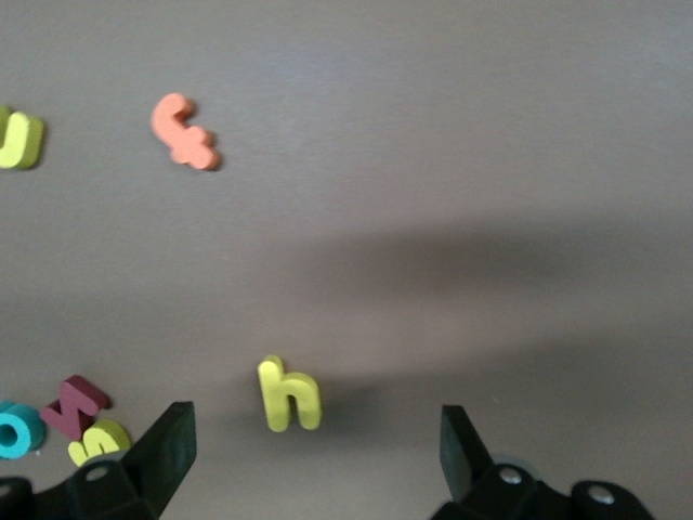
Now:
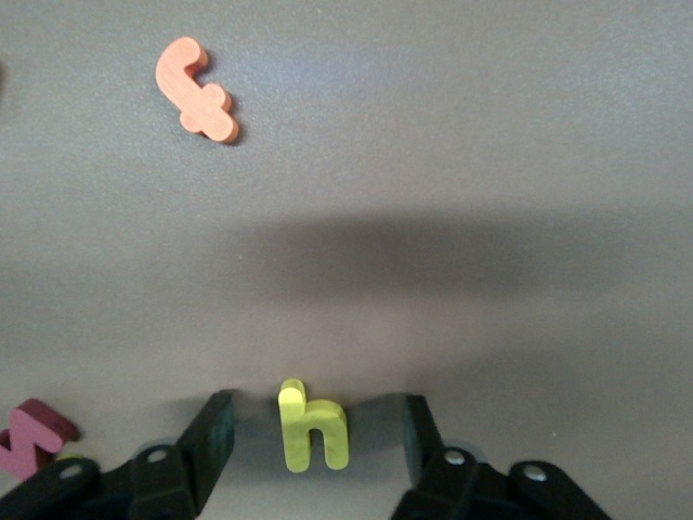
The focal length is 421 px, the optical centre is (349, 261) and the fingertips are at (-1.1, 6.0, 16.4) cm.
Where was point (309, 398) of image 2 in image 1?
[286, 371]
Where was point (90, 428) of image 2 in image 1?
[118, 398]
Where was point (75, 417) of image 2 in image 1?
[107, 390]
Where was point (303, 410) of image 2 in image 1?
[279, 378]
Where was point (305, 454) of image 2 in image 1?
[284, 416]
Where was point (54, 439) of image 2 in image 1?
[92, 406]
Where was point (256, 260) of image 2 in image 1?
[238, 260]
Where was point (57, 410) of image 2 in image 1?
[94, 383]
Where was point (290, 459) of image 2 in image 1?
[272, 420]
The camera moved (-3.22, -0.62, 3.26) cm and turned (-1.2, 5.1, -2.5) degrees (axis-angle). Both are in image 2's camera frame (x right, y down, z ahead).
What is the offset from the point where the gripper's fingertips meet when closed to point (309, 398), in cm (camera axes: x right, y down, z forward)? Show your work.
In image 1: (286, 371)
Lens distortion: small
Without the rotation = (286, 371) rotated by (1.2, -5.1, 2.5) degrees = (243, 360)
Disparity in x = 243 − 309 = -66 px
Pixels from centre = 243 − 349 = -106 px
Depth = (focal length × move right − pixels from centre × move ahead) ÷ disparity = (421 × (-3.22) − (-106) × 3.26) ÷ (-66) = (-1355.62 − (-345.56)) ÷ (-66) = -1010.06 ÷ (-66) = 15.3 cm
Right of the camera = (x − centre x) × depth ÷ focal length = (309 − 349) × 15.3 ÷ 421 = -1.5 cm
Down from the camera = (y − centre y) × depth ÷ focal length = (398 − 261) × 15.3 ÷ 421 = 5.0 cm
From the fingertips = (right, down, depth) − fingertips = (-1.5, 5.0, 15.3) − (-1.1, 6.0, 16.4) = (-0.4, -1.0, -1.1) cm
Between the fingers? maybe
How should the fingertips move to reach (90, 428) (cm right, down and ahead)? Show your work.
In image 1: (118, 398)
Lens distortion: small
Without the rotation = (118, 398) rotated by (1.2, -5.1, 2.5) degrees = (62, 384)
Disparity in y = 384 − 428 = -44 px
Pixels from centre = 384 − 261 = 123 px
Depth = (focal length × move down − pixels from centre × move ahead) ÷ disparity = (421 × (-0.62) − 123 × 3.26) ÷ (-44) = (-261.02 − 400.98) ÷ (-44) = -662 ÷ (-44) = 15.0 cm
Right of the camera ≈ -9.4 cm
Down from the camera ≈ 6.0 cm
From the fingertips = (right, down, depth) − fingertips = (-9.4, 6.0, 15.0) − (-1.1, 6.0, 16.4) = (-8.3, 0.0, -1.4) cm
Between the fingers? no
